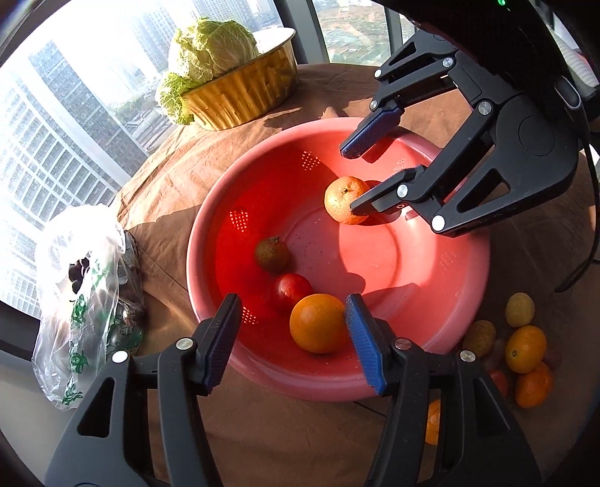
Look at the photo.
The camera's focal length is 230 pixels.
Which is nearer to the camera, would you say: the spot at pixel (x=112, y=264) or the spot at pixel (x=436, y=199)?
The nearer one is the spot at pixel (x=436, y=199).
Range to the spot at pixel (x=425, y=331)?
The camera is 99 millimetres from the spot at pixel (x=425, y=331).
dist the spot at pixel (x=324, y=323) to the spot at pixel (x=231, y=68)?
295 millimetres or so.
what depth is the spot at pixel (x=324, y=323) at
I'd say 115 millimetres.
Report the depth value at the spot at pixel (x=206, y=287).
Around 141 millimetres.
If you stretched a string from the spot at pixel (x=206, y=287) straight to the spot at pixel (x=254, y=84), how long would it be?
~274 millimetres
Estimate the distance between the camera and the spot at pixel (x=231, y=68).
Roughly 222 millimetres from the viewpoint.
